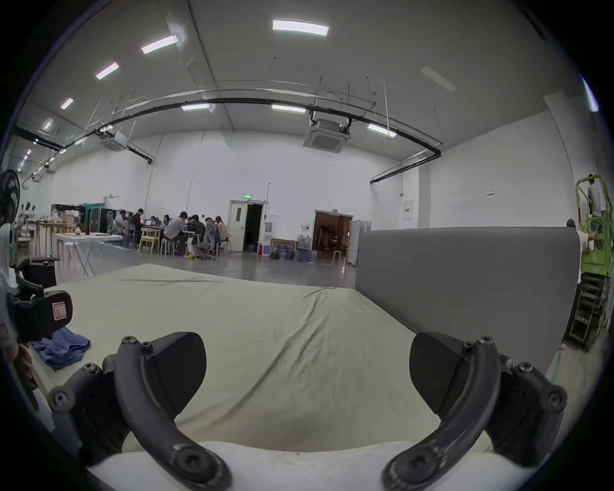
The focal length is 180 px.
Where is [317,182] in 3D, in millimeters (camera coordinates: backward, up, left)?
(-7284, 2659, -451)

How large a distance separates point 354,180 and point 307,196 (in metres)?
2.254

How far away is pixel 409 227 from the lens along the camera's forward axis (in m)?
7.209

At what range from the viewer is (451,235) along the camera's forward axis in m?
0.582

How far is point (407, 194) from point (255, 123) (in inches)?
289.88

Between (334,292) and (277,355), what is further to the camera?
(334,292)

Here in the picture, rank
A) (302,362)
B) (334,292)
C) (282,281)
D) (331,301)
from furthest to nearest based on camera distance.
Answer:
1. (282,281)
2. (334,292)
3. (331,301)
4. (302,362)

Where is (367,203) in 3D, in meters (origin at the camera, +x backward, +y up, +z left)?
(-7.669, 1.881, -2.688)

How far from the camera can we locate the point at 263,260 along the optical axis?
19.356 feet

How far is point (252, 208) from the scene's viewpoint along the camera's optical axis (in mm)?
7298

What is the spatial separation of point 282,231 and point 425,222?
6.140 metres

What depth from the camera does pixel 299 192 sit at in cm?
719.4

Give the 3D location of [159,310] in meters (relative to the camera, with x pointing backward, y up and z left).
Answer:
(-0.610, -0.293, 0.665)

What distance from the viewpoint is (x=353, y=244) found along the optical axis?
7077 millimetres

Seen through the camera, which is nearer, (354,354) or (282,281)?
(354,354)

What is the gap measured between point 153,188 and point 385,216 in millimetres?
10818

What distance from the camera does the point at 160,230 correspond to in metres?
4.231

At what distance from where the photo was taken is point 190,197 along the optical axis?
646.1 cm

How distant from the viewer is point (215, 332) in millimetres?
582

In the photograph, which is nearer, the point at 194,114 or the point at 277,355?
the point at 277,355

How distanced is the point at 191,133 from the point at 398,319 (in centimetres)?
966.8

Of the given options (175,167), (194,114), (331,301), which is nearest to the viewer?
(331,301)

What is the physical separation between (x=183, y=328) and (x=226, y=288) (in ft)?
1.851
